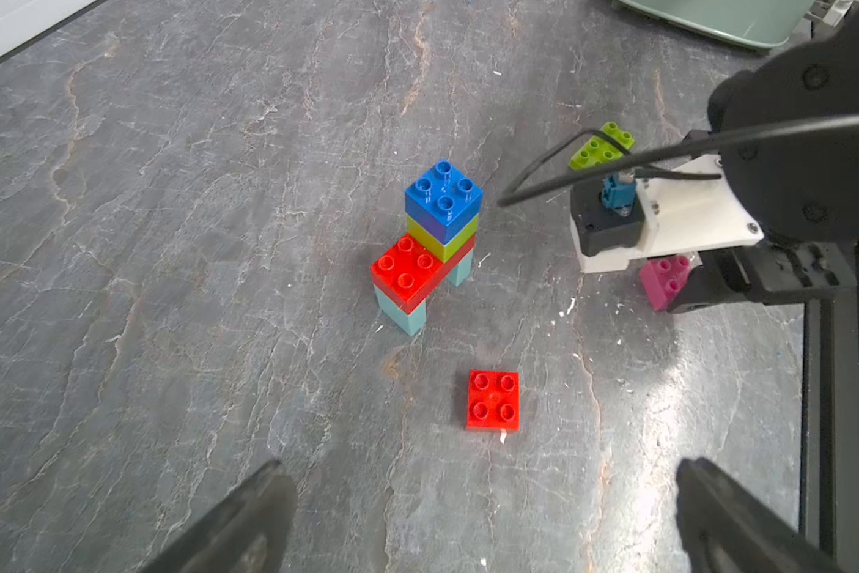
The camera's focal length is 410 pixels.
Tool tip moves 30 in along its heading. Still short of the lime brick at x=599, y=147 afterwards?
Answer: No.
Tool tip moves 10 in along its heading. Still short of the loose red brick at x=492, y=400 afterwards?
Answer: No.
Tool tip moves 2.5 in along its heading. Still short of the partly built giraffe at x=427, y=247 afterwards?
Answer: Yes.
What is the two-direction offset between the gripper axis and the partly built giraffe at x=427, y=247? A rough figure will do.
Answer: 3 cm left, then 3 cm down.
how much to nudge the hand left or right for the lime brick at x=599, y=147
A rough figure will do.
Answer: 11 cm right.
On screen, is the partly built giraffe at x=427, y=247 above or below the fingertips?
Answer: Above.
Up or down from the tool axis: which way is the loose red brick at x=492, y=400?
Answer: Down.
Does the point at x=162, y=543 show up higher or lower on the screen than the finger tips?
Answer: Lower.
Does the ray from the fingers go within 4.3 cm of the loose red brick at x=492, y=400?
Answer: No.
